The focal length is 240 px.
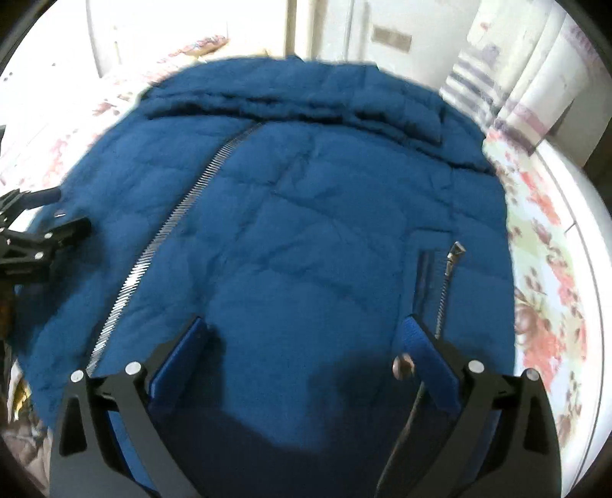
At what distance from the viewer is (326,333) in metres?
0.108

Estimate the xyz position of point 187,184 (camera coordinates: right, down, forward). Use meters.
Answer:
(-0.085, -0.047, 0.149)

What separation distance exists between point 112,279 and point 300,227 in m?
0.125

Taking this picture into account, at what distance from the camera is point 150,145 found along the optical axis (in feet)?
0.568

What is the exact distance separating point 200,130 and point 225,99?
4.3 centimetres

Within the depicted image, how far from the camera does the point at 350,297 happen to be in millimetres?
120

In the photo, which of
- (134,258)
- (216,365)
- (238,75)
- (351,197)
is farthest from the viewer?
(238,75)

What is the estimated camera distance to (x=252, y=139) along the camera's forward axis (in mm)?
177

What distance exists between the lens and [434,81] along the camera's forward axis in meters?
0.736

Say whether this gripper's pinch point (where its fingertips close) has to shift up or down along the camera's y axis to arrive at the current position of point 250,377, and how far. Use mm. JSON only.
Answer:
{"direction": "down", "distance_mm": 21}

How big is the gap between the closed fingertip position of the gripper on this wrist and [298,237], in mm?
45

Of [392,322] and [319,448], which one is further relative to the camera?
[392,322]

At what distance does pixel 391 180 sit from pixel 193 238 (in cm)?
14.6

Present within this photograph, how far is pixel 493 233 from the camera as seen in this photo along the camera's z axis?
157mm

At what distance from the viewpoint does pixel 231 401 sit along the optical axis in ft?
0.286

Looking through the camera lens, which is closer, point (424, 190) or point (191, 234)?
point (191, 234)

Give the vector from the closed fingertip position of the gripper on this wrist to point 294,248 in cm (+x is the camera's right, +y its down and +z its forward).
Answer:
(-0.8, -3.8, 0.4)

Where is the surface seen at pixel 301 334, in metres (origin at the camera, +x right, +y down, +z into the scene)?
(-0.002, 0.039, 0.107)

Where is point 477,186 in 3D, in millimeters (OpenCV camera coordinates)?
(167, -63, 181)

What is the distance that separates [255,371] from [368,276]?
7.7cm

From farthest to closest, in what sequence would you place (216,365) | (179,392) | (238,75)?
1. (238,75)
2. (216,365)
3. (179,392)

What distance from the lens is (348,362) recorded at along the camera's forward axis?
0.102 meters

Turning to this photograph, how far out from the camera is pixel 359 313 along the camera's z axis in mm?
116

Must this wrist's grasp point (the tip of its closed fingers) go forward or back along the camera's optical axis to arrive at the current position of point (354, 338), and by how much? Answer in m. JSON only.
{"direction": "back", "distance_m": 0.021}

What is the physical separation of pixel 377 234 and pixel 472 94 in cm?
79.1

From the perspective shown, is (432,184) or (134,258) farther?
(432,184)

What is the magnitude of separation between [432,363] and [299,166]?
5.77 inches
